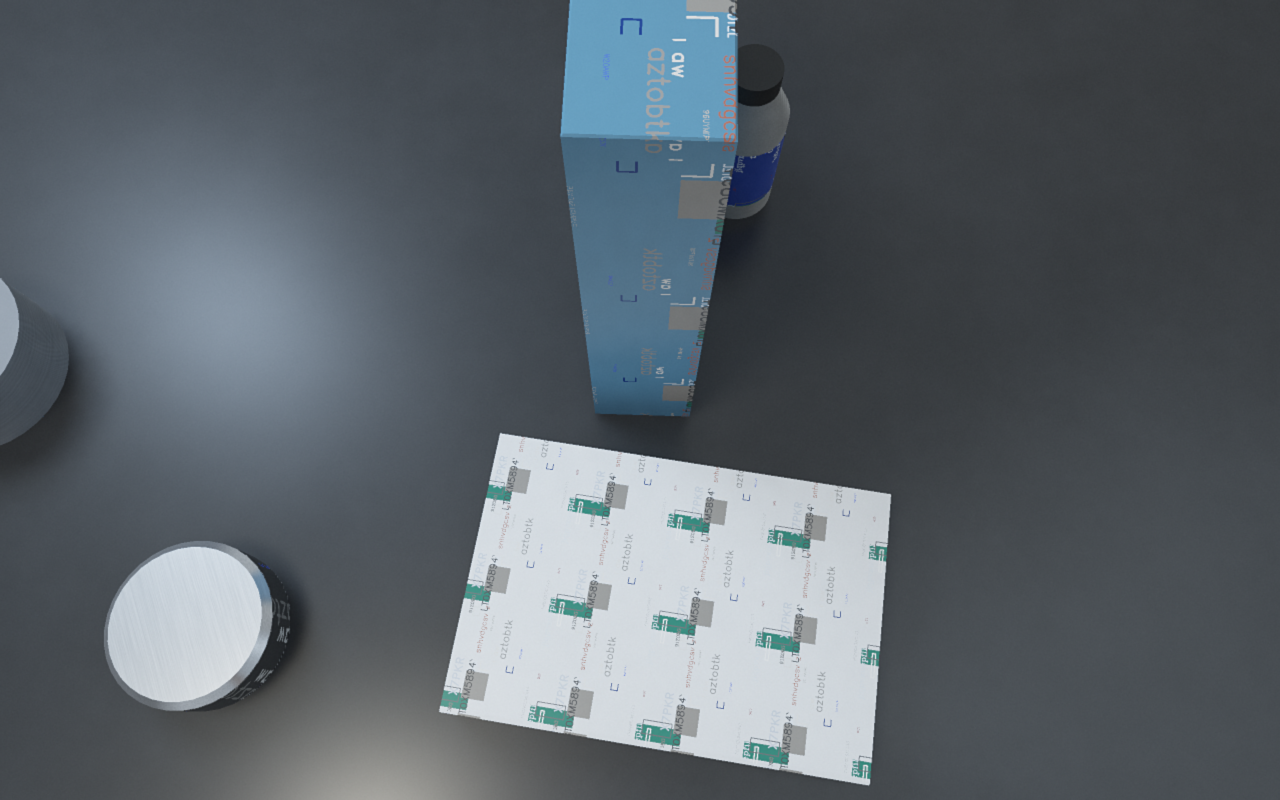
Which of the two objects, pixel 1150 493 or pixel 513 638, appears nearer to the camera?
pixel 513 638

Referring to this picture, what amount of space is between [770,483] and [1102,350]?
0.23 metres

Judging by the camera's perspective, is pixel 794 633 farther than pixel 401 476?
No

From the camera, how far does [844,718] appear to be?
1.507 ft

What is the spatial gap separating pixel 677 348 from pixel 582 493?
0.329ft

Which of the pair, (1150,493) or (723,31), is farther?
(1150,493)

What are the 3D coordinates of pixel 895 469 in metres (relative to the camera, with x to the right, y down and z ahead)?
(0.147, 0.040, 0.538)

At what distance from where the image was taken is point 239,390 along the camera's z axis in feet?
1.81

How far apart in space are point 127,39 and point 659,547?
50.5cm

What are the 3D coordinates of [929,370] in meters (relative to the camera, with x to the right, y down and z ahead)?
(0.173, -0.018, 0.559)

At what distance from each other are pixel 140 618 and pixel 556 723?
21.9 centimetres

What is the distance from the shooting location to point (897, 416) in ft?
1.80

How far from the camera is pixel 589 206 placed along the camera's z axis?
1.080 feet

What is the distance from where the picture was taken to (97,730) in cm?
48.9

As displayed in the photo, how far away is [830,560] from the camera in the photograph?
485mm

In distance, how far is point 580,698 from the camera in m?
0.46

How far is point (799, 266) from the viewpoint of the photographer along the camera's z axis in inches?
22.88

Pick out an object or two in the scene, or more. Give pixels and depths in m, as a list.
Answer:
- book (675, 608): 0.476 m
